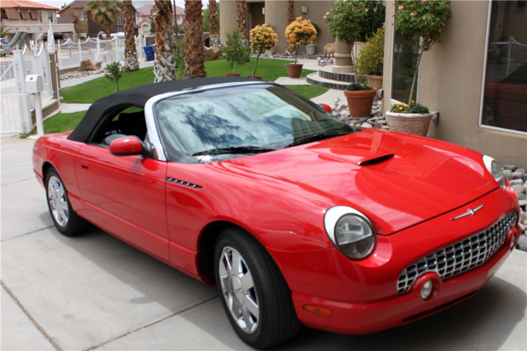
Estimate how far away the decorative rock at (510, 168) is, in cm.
661.3
